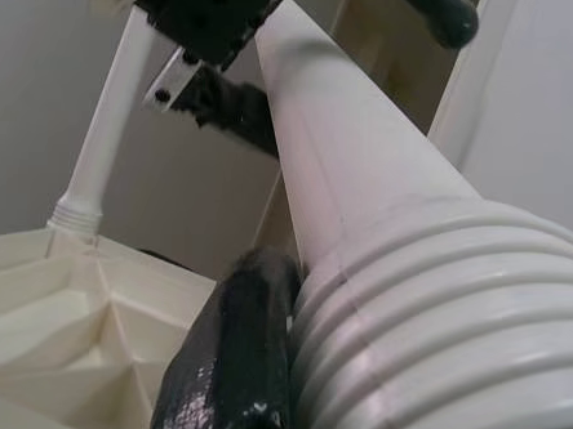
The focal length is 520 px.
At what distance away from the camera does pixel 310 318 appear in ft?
0.239

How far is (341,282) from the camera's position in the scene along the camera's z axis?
7.2 cm

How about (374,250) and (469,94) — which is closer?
(374,250)

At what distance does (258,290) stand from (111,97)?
1.886ft

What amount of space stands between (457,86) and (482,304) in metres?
0.524

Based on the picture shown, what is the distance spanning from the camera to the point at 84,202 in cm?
56.1

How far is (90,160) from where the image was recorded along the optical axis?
22.78 inches

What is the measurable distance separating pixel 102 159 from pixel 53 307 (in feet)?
0.711

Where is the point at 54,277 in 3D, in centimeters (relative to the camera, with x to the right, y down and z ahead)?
(-20.8, 5.7, 45.6)

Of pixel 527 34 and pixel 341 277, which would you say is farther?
pixel 527 34

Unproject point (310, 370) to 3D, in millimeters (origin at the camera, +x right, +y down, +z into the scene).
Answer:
(3, 20, 68)

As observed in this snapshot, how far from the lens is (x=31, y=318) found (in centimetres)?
38.7

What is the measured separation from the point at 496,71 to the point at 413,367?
0.568m

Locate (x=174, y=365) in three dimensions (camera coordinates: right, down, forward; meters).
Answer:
(-0.015, 0.020, 0.067)

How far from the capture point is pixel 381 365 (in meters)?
0.062

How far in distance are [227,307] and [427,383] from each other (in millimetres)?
26

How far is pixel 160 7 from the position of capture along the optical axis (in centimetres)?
15.1

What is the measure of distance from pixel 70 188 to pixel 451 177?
0.538 meters

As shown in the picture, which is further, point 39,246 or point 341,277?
point 39,246

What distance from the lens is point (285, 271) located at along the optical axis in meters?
0.082

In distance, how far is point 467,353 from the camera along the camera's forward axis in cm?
6.2
